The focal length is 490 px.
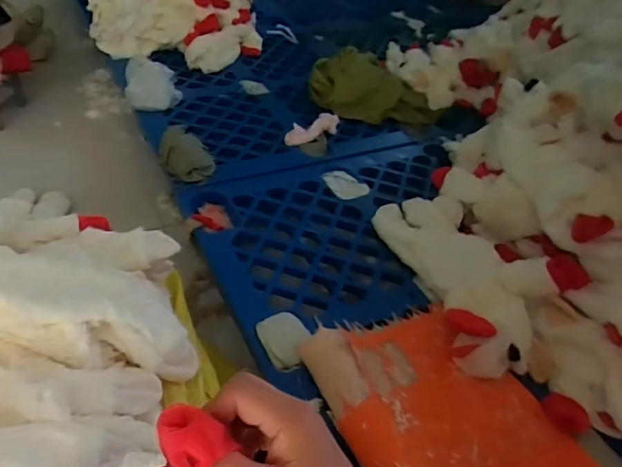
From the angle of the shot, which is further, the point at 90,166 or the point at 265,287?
the point at 90,166

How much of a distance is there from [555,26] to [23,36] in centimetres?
223.3

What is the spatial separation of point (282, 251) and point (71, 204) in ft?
2.33

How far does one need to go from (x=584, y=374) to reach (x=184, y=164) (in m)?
1.12

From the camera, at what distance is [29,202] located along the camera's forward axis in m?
1.45

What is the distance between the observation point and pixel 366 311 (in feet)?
3.76

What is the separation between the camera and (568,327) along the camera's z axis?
1008 millimetres

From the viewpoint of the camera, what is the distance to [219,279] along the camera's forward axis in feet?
3.77

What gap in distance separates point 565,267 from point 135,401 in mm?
937

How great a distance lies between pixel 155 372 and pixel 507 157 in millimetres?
1135

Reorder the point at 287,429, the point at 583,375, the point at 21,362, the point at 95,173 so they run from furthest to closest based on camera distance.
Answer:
the point at 95,173 > the point at 583,375 > the point at 21,362 > the point at 287,429

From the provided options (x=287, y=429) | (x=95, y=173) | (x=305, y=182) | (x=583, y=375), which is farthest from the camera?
(x=95, y=173)

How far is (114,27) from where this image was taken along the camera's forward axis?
2.04 m

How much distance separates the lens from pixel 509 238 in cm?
132.5

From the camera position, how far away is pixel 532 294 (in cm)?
112.2

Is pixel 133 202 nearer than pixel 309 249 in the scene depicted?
No

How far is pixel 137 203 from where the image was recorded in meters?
1.54

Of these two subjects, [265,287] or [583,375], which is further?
[265,287]

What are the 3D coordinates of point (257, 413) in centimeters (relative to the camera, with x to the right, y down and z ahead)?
(-3.4, 11.4, 30.9)

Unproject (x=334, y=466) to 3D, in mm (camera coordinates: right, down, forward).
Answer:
(15, 151, 316)

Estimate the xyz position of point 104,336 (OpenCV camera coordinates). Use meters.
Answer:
(-0.313, 0.156, 0.739)

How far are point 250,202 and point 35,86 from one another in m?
1.27

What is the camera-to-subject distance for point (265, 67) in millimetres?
2199
